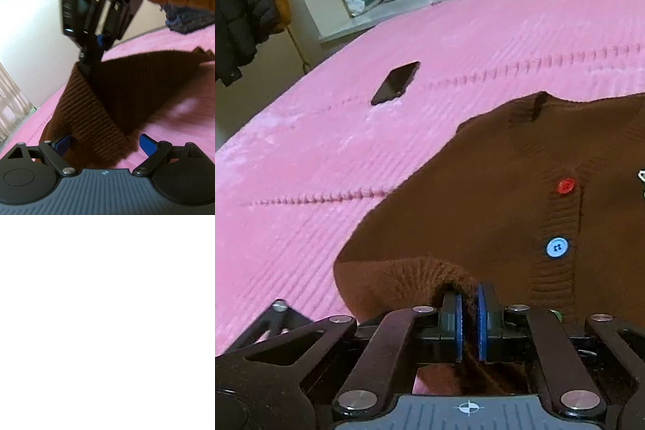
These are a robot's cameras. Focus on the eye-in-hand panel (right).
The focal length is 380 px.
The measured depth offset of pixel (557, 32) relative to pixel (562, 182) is 34.6 centimetres.
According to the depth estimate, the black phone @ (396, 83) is 76.9 centimetres from the camera.
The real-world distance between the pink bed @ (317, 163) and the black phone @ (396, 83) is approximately 26.1 centimetres.
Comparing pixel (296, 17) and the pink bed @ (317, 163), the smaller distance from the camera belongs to the pink bed @ (317, 163).
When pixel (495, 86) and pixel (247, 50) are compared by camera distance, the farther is pixel (247, 50).
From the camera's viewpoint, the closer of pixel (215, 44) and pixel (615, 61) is pixel (615, 61).
